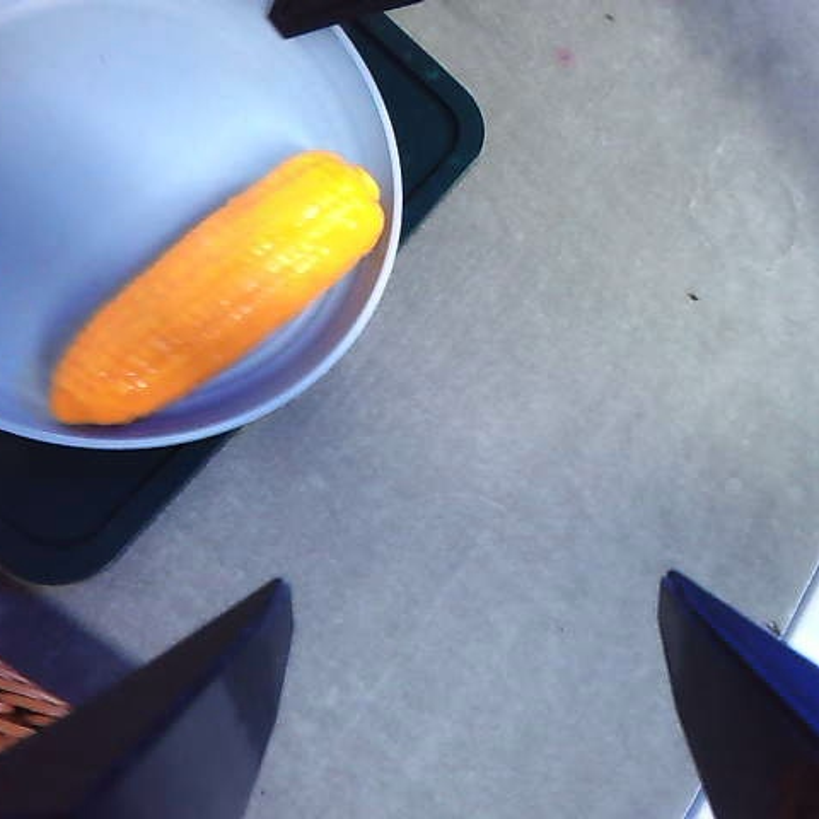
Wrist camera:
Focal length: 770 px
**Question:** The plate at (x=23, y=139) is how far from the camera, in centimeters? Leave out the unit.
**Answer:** 28.4

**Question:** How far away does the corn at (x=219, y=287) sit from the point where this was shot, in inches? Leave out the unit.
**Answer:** 10.2

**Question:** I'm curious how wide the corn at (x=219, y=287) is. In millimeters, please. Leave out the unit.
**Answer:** 44

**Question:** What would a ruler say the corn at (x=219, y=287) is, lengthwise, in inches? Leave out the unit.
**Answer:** 5.3

